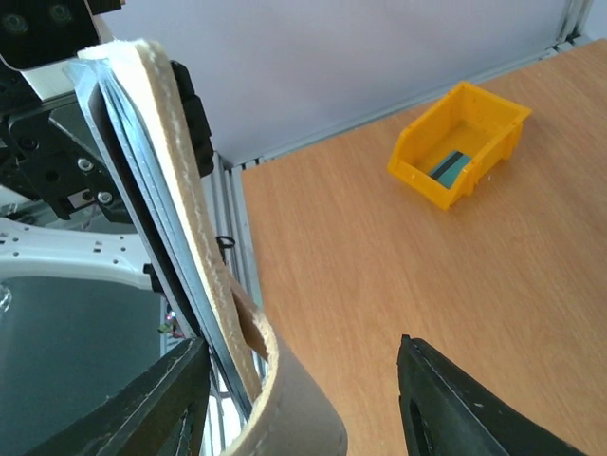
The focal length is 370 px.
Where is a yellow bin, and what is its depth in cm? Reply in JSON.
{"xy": [448, 149], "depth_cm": 61.7}
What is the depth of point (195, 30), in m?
0.567
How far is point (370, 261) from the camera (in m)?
0.556
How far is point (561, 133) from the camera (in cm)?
57.8
